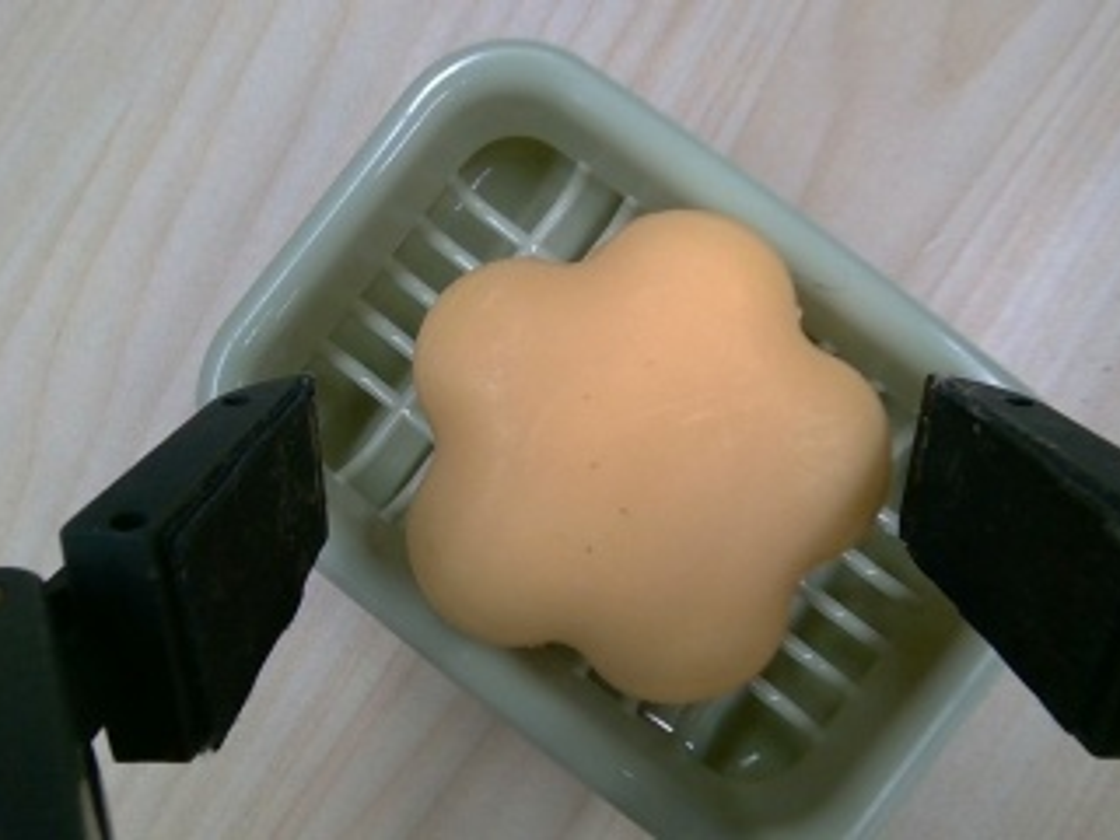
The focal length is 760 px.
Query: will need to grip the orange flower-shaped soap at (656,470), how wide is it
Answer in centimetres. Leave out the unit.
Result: 6
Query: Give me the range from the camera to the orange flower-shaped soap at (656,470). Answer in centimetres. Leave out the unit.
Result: 8
